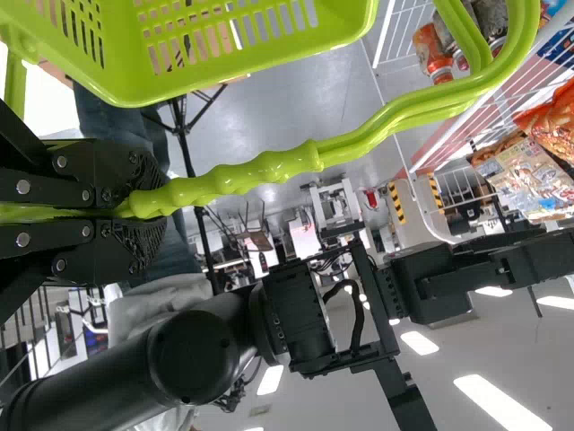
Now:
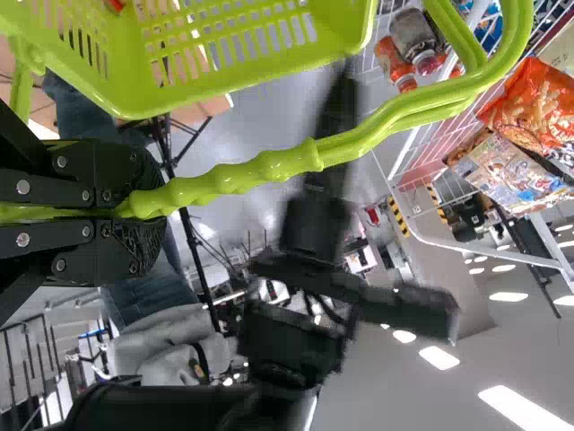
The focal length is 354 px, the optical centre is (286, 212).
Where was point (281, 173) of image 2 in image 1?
moved
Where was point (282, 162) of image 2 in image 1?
moved
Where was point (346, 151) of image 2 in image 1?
moved
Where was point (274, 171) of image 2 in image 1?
moved
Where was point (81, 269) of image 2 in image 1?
on the gripper
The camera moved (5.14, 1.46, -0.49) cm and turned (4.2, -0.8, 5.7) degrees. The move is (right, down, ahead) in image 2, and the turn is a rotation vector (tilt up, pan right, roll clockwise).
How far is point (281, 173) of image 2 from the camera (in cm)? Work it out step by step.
In image 1: it moved, so can't triangulate
Depth by eye ≈ 14.9 cm
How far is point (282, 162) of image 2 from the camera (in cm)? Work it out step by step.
In image 1: it moved, so can't triangulate
Depth by eye ≈ 14.8 cm
